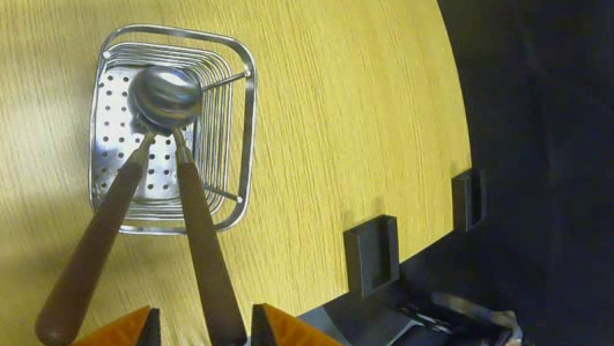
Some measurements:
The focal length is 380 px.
> Report the depth value at the spoon @ (125,185). Measure in millimetres.
148
> I want to know how far the surface at (287,43) is from the spoon @ (125,185). Measure in millimetres.
230
> From the camera, how far is the surface at (287,43), in millimetres?
320
